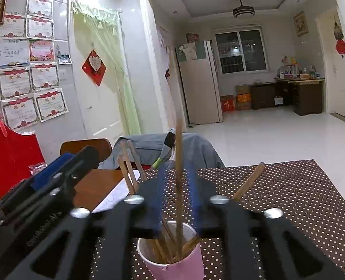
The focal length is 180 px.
the point at <41, 50> further than 5 feet from cam
Write 1 for yes and 0 for no.
0
the point at <236, 96> further than 30 feet from cam
Write 1 for yes and 0 for no.
0
the point at <279, 188> further than 0.7 feet from cam
Write 1 for yes and 0 for no.
1
the point at <297, 36> further than 4 feet from cam
Write 1 for yes and 0 for no.
1
the point at <229, 74> further than 6 feet from cam
Write 1 for yes and 0 for no.
1
the point at <222, 120> further than 20 feet from cam
Write 1 for yes and 0 for no.
0
From where this photo was taken, how far away is the point at <166, 110>? No need to be exact. Tell me briefly.
Seen from the camera, the point at <166, 110> lies at a depth of 8 feet.
Please compute the straight-line distance between the point at <229, 74> and the point at <236, 96>. No need to be exact. Tell me briefly.
The estimated distance from the point at <236, 96> to the point at <229, 74> is 2 feet.
